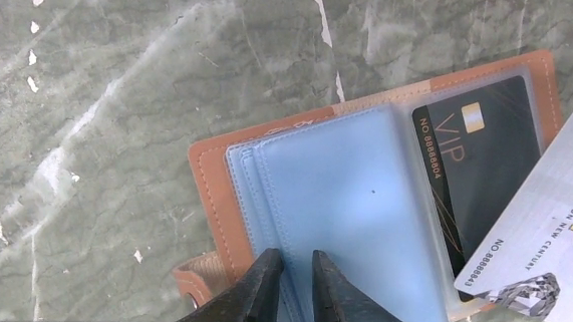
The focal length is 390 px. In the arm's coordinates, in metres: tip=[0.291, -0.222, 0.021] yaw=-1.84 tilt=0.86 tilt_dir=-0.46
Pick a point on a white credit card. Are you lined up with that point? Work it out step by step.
White credit card: at (548, 258)
Where the gripper would land if lowered straight down: (302, 260)
Offset right in the image ~ 0.094 m
Offset up in the image ~ 0.001 m
Image right, in the arm's axes = (cos(yaw), sin(yaw)) = (cos(-1.84), sin(-1.84)) = (-0.266, -0.964)
Image up, in the arm's axes = (-sin(yaw), cos(yaw)) = (0.964, -0.266)
Move = offset right * image right + offset up * image up = 0.094 * (-0.266, -0.964) + 0.001 * (0.964, -0.266) = (-0.024, -0.091) m
New position = tip + move = (0.291, -0.222) + (-0.024, -0.091) = (0.267, -0.313) m
Length of the move = sqrt((-0.024)**2 + (-0.091)**2) = 0.094 m
Lined up (within 0.02 m)? 0.094 >= 0.02, so no
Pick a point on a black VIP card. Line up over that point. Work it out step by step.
Black VIP card: at (477, 133)
Where the gripper would land if lowered straight down: (302, 260)
Offset right in the image ~ 0.073 m
Offset up in the image ~ 0.050 m
Image right, in the arm's axes = (cos(yaw), sin(yaw)) = (cos(-1.84), sin(-1.84)) = (-0.266, -0.964)
Image up, in the arm's axes = (-sin(yaw), cos(yaw)) = (0.964, -0.266)
Move = offset right * image right + offset up * image up = 0.073 * (-0.266, -0.964) + 0.050 * (0.964, -0.266) = (0.029, -0.084) m
New position = tip + move = (0.291, -0.222) + (0.029, -0.084) = (0.320, -0.306) m
Length of the move = sqrt(0.029**2 + (-0.084)**2) = 0.089 m
Lined up before the move (within 0.02 m)? 0.089 >= 0.02, so no
